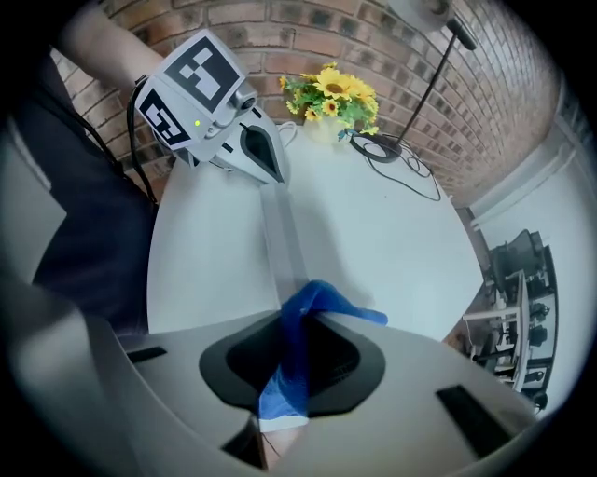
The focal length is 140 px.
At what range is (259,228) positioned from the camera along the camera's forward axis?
19.7cm

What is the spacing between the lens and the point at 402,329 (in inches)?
6.37

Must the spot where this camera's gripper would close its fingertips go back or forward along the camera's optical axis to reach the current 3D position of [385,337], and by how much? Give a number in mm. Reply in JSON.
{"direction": "back", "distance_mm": 52}

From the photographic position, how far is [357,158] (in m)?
0.309

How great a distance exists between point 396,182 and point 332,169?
0.181 metres

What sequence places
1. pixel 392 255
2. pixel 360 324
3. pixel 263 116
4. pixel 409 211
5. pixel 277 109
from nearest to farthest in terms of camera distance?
1. pixel 360 324
2. pixel 263 116
3. pixel 392 255
4. pixel 409 211
5. pixel 277 109

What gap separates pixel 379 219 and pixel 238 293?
258 mm

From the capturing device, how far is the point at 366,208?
0.243 meters

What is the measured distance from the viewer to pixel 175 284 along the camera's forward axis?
14.8cm

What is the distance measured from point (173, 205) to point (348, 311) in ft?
0.955

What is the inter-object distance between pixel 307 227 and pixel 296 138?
0.825ft

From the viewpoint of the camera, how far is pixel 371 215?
23.8 centimetres

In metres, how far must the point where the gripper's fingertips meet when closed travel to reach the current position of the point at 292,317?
0.018

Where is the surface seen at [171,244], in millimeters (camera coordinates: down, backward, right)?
(11, -167, -186)

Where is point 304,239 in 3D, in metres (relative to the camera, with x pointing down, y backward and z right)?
(0.004, -0.200, 0.011)

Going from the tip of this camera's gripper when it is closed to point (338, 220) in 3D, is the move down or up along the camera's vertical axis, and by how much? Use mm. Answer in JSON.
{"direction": "up", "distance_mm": 81}

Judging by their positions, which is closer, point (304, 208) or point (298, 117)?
point (304, 208)

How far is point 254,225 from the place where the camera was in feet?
0.649

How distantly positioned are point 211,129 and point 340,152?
300mm

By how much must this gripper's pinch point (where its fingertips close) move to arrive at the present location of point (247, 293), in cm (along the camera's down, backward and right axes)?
(1.6, -5.3, -5.3)

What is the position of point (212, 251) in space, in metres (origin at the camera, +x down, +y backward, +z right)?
(0.019, -0.174, -0.115)

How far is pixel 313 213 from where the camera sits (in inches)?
8.67

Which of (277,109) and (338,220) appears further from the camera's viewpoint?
(277,109)

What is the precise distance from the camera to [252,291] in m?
0.162

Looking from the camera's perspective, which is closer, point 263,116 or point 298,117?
point 263,116

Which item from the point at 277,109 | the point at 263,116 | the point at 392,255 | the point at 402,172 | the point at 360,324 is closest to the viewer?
the point at 360,324

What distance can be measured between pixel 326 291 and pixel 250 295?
101mm
